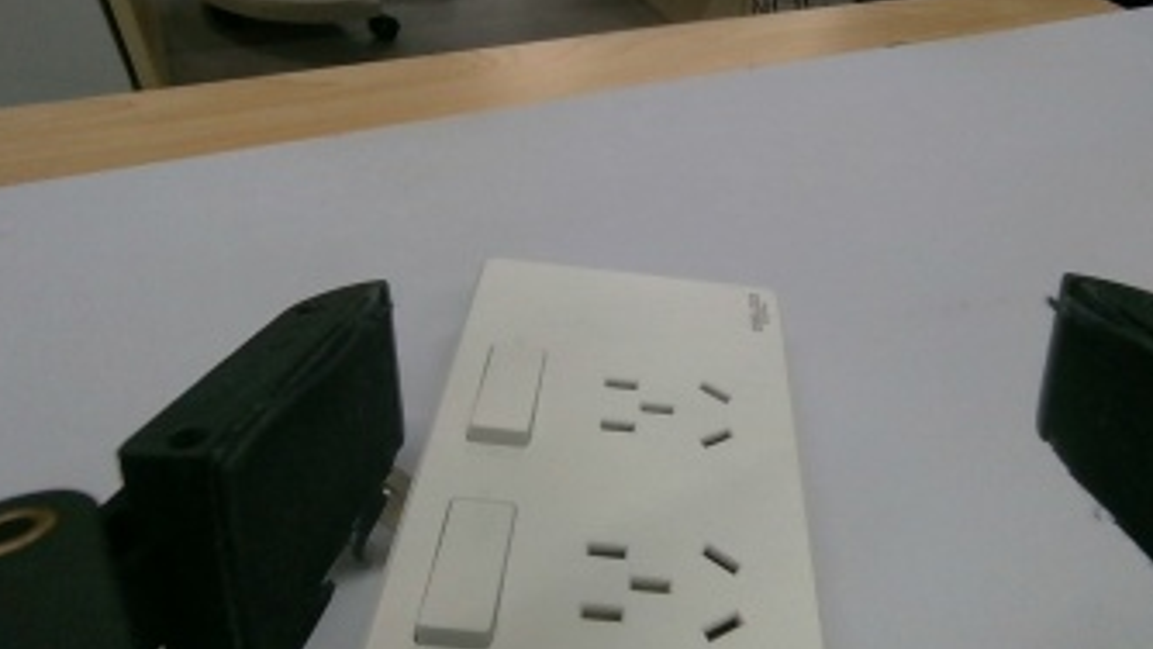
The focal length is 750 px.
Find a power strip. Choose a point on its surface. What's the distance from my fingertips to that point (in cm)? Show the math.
Where the fingertips would meet: at (703, 319), depth ~ 11.4 cm
Power strip: at (598, 560), depth ~ 14.9 cm
Forward = object depth - fingertip depth = 14.9 - 11.4 = 3.5 cm
Right of the fingertips ~ -1.8 cm
Down from the fingertips ~ 5.1 cm
Total distance = sqrt(forward**2 + right**2 + down**2) = sqrt(3.5**2 + (-1.8)**2 + 5.1**2) = 6.4 cm
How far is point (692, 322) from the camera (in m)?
0.20
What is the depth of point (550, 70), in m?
0.40
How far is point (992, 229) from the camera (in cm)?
29.8
